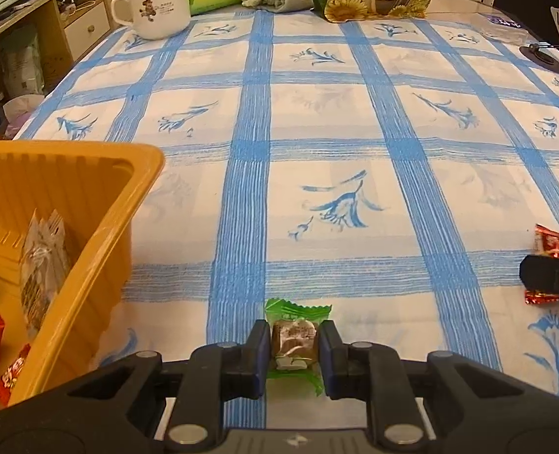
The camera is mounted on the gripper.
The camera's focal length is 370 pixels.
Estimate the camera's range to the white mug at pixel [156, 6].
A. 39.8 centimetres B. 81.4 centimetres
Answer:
A
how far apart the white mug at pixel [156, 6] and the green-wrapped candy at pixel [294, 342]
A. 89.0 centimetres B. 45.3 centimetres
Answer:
B
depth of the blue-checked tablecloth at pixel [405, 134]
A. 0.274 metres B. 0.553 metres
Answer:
A
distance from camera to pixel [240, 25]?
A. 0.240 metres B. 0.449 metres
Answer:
B
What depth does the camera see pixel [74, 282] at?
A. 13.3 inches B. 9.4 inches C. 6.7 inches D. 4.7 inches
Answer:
D
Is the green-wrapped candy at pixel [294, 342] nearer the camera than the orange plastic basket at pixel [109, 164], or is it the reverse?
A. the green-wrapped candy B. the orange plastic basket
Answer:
A
